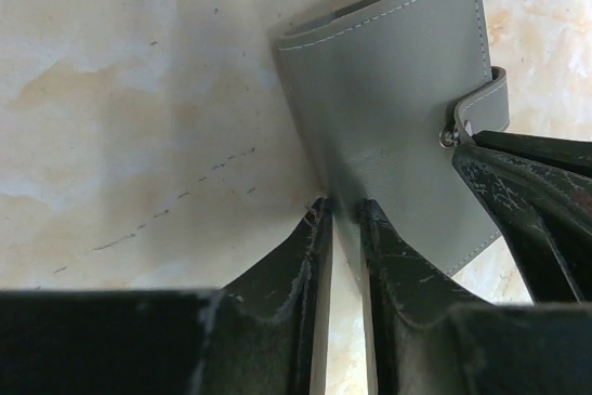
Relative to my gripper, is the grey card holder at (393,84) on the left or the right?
right
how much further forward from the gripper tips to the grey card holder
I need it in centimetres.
2.9 cm
